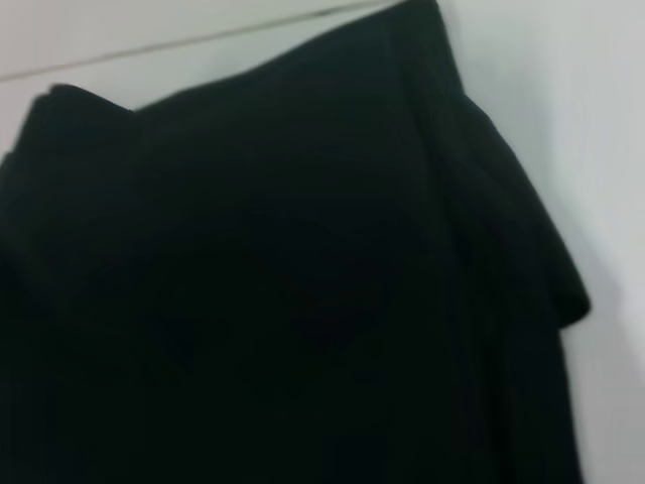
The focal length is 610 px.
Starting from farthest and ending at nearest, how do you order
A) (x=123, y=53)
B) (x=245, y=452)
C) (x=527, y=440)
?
(x=123, y=53)
(x=245, y=452)
(x=527, y=440)

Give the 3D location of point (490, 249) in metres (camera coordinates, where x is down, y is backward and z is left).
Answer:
(0.002, -0.242, -0.064)

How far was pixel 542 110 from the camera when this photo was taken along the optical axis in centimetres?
26.0

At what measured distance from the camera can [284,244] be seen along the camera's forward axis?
0.28 meters

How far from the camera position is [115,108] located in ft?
1.14

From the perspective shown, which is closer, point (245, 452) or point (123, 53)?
point (245, 452)

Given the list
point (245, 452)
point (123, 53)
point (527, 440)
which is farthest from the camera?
point (123, 53)

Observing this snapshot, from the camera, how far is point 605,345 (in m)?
0.22

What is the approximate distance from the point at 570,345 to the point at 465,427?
4.9 centimetres

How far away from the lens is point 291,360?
26.5cm

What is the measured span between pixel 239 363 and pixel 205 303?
33mm

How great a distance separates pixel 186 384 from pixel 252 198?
90 mm

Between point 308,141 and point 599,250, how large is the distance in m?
0.13

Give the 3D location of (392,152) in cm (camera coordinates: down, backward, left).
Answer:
(-4.0, -26.9, -2.8)

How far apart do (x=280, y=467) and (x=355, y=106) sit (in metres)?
0.16

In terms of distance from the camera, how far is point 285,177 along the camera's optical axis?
0.28 metres

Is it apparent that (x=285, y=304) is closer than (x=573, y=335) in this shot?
No

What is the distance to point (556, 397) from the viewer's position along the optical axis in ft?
0.73

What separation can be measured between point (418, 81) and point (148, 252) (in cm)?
15.0

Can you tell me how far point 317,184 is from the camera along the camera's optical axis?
0.28 metres

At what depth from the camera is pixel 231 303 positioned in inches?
11.04

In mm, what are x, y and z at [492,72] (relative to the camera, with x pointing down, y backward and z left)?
(-77, -276, -73)

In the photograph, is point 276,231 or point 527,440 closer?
point 527,440
